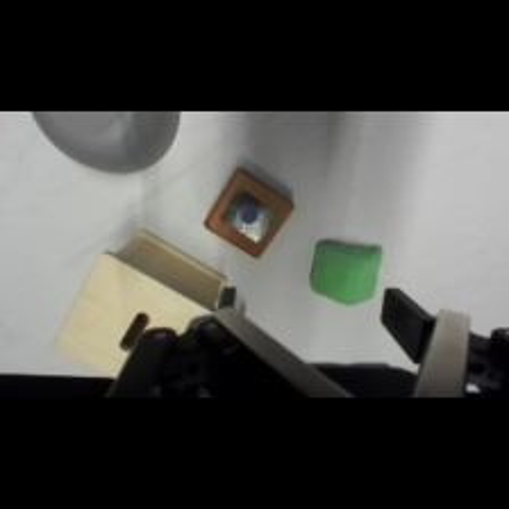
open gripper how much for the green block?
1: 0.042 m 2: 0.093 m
2
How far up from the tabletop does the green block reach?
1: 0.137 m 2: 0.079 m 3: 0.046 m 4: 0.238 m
3
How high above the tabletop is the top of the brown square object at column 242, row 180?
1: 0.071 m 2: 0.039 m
2
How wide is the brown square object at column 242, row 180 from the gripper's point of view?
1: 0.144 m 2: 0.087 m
2
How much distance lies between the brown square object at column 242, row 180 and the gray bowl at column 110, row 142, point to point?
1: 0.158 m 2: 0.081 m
1
